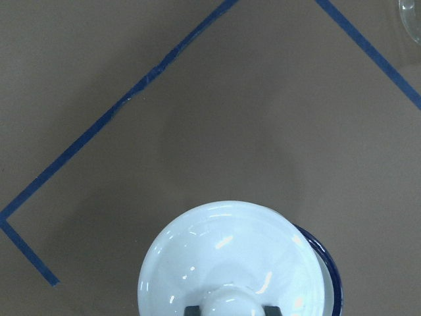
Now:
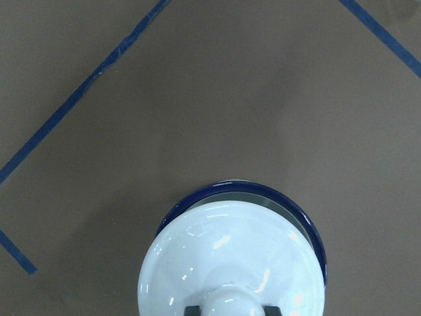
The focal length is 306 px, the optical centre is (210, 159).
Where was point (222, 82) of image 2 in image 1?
[243, 114]
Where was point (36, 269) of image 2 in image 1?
[59, 281]
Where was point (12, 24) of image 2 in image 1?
[45, 47]
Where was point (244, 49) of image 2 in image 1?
[266, 84]
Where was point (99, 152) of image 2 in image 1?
[124, 173]
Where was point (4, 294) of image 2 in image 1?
[26, 304]
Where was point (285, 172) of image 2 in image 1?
[298, 201]
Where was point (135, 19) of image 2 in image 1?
[164, 50]
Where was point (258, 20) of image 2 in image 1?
[280, 58]
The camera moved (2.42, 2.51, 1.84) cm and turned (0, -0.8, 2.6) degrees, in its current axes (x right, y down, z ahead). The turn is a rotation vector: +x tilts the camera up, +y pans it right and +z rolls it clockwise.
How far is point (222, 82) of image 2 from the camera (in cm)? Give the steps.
In image 1: (243, 114)
Lens distortion: small
Corrected for the turn = (243, 114) rotated by (0, 0.8, -2.6) degrees = (245, 112)
Parallax in y = 112 - 82 = 30 px
Pixels from centre = 112 - 159 = -47 px
Depth = (focal length * move down - pixels from centre * move ahead) / parallax = (306 * 2.51 - (-47) * 1.84) / 30 = (768.06 - (-86.48)) / 30 = 854.54 / 30 = 28.5 cm
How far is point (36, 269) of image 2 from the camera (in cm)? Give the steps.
In image 1: (59, 281)
Lens distortion: small
Corrected for the turn = (59, 281) rotated by (0, 0.8, -2.6) degrees = (70, 287)
Parallax in x = 70 - 36 = 34 px
Pixels from centre = 70 - 210 = -140 px
Depth = (focal length * move right - pixels from centre * move ahead) / parallax = (306 * 2.42 - (-140) * 1.84) / 34 = (740.52 - (-257.6)) / 34 = 998.12 / 34 = 29.4 cm
